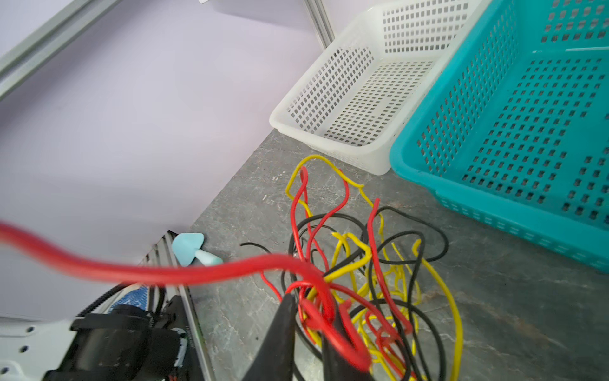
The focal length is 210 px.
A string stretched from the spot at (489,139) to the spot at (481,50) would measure 0.107 m.
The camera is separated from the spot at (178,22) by 0.464 m.
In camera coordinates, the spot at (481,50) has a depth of 0.271 m.
